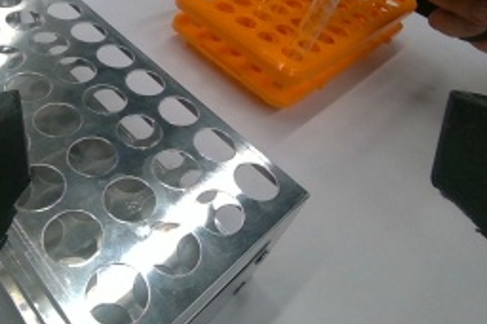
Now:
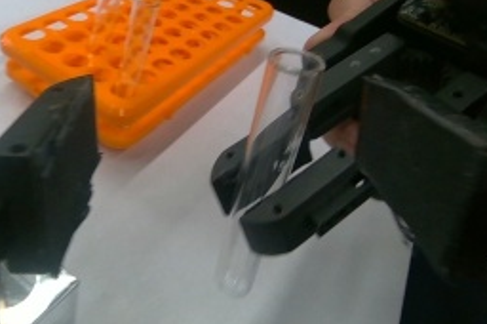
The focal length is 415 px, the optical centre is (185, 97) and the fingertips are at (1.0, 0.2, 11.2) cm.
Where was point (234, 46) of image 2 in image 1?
[378, 33]
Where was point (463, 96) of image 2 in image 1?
out of view
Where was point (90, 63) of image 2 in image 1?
[258, 27]
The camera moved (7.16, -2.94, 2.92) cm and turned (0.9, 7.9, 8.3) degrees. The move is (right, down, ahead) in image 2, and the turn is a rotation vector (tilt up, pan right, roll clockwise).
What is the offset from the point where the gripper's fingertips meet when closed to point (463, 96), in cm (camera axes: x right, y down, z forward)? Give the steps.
In image 1: out of view, so can't triangulate
Depth ≈ 13.1 cm
Right of the camera = (x − centre x) × depth / focal length = (463 − 185) × 13.1 / 415 = 8.8 cm
Down from the camera = (y − centre y) × depth / focal length = (96 − 97) × 13.1 / 415 = 0.0 cm
From the fingertips = (right, down, depth) − fingertips = (8.8, 0.0, 13.1) − (1.0, 0.2, 11.2) = (7.8, -0.2, 1.9) cm
Between the fingers? no
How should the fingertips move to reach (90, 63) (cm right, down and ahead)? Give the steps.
In image 1: (258, 27)
Lens distortion: small
With the camera's turn undone = (258, 27) rotated by (-0.9, -7.9, -8.3) degrees = (190, 29)
Parallax in x = 190 − 90 = 100 px
Pixels from centre = 190 − 185 = 5 px
Depth = (focal length × move right − pixels from centre × move ahead) / parallax = (415 × 7.16 − 5 × 2.92) / 100 = (2971.4 − 14.6) / 100 = 2956.8 / 100 = 29.6 cm
Right of the camera = (x − centre x) × depth / focal length = (90 − 185) × 29.6 / 415 = -6.8 cm
Down from the camera = (y − centre y) × depth / focal length = (63 − 97) × 29.6 / 415 = -2.4 cm
From the fingertips = (right, down, depth) − fingertips = (-6.8, -2.4, 29.6) − (1.0, 0.2, 11.2) = (-7.8, -2.6, 18.4) cm
Between the fingers? no
